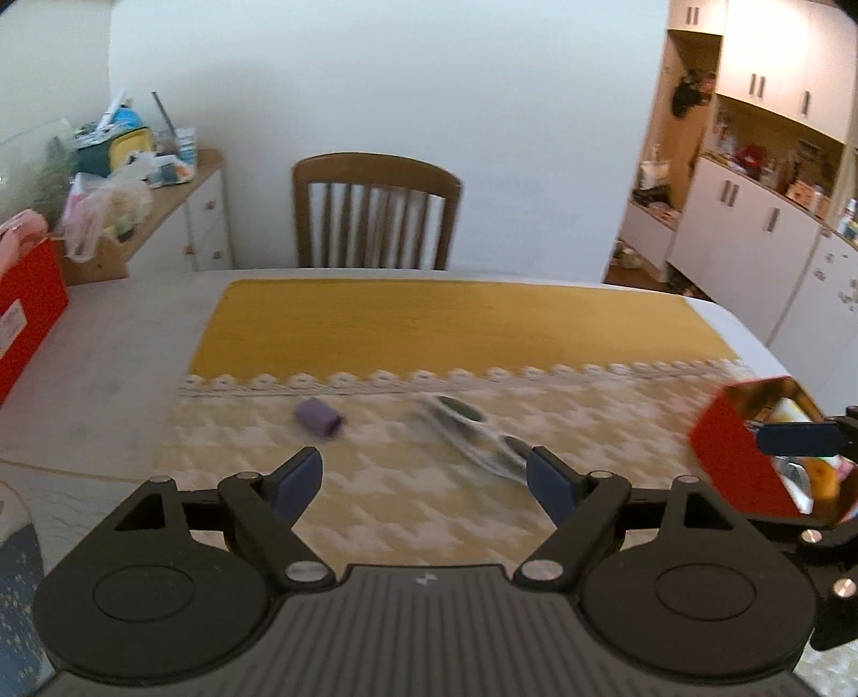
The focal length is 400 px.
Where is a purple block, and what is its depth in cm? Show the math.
Position in the image: (317, 417)
Endpoints: (298, 404), (337, 430)
Size in the image = √((337 - 298)² + (430 - 404)²) = 47 px
Actual size ≈ 3.5 cm
Depth = focal length · actual size / size in the image = 400 · 3.5 / 47 = 29.8 cm
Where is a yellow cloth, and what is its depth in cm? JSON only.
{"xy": [326, 327], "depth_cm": 38.7}
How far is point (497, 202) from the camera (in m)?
1.122
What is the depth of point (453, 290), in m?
0.464
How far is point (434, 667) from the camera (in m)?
0.038
